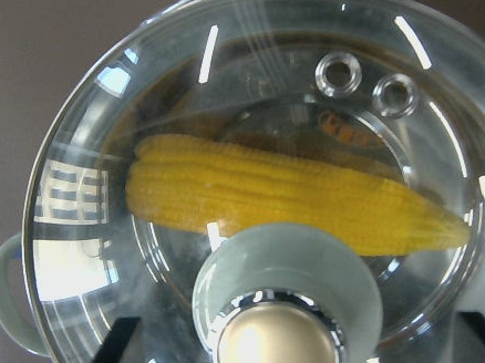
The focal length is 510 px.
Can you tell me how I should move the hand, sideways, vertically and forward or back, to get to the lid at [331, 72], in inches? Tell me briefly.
The lid at [331, 72] is 0.9 in to the right, 3.2 in up and 3.5 in forward.
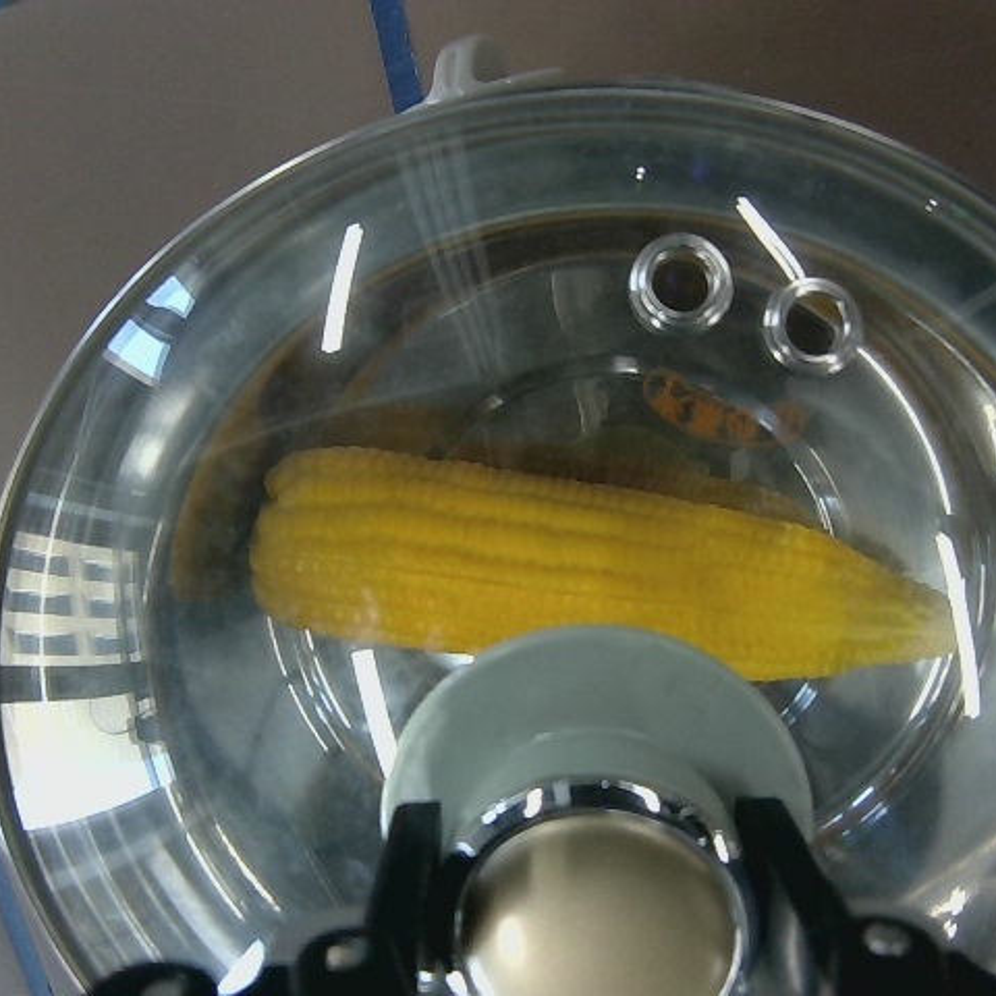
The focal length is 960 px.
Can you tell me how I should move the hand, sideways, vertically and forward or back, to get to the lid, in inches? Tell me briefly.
The lid is 1.3 in to the right, 3.9 in up and 2.8 in forward.
